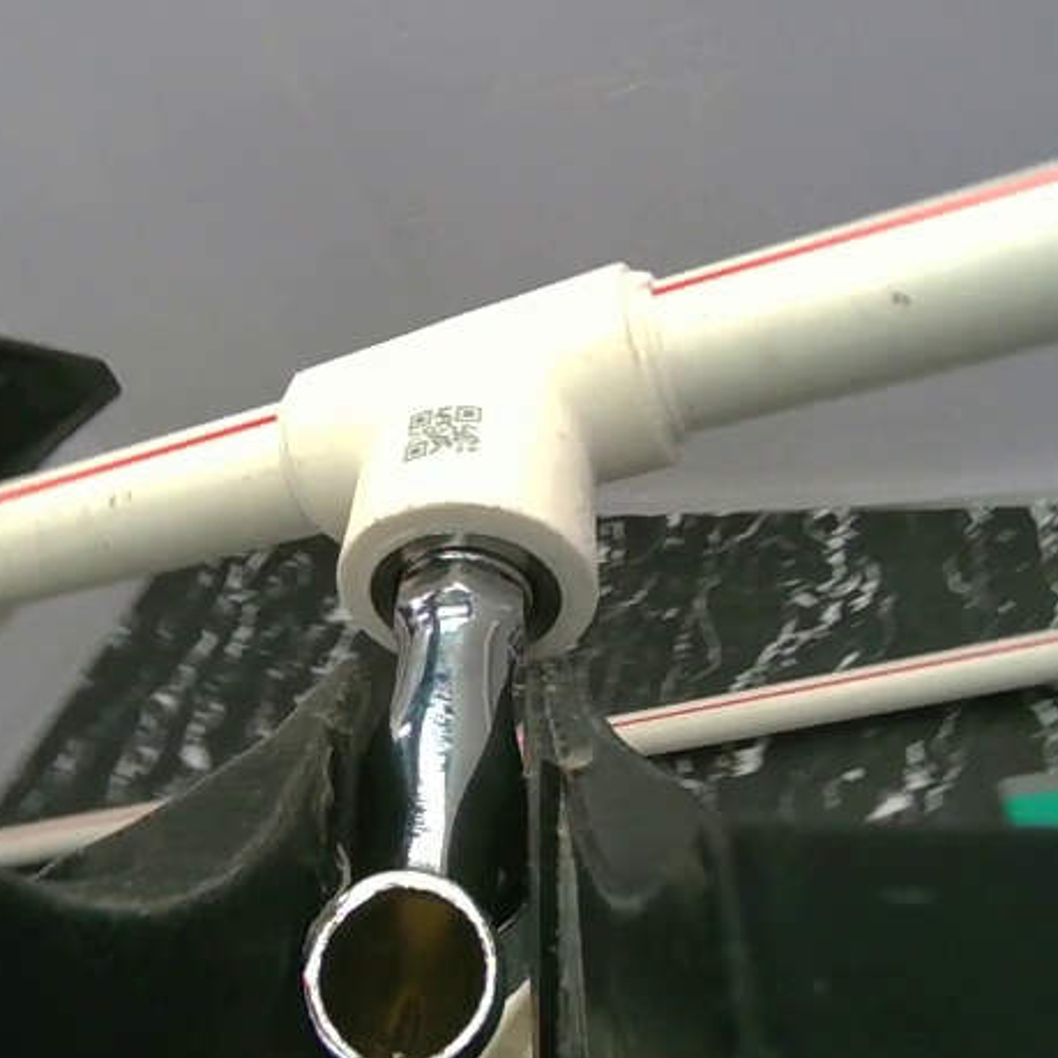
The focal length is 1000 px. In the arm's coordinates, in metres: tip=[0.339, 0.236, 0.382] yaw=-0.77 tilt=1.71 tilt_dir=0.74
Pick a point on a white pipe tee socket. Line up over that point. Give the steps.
White pipe tee socket: pixel (469, 473)
Going straight down, the gripper lands at: (449, 681)
Offset right in the picture ~ 0.016 m
Offset up in the picture ~ 0.010 m
Picture right, in the arm's axes = (cos(yaw), sin(yaw)) = (cos(-0.77), sin(-0.77)) = (0.718, -0.696)
Picture up, in the arm's axes = (-sin(yaw), cos(yaw)) = (0.696, 0.718)
Move = offset right * picture right + offset up * picture up = 0.016 * (0.718, -0.696) + 0.010 * (0.696, 0.718) = (0.018, -0.004) m
New position = tip + move = (0.339, 0.236) + (0.018, -0.004) = (0.357, 0.232) m
Distance to move = sqrt(0.018**2 + (-0.004)**2) = 0.018 m
Lined up before moving (within 0.02 m)? 0.018 < 0.02, so yes
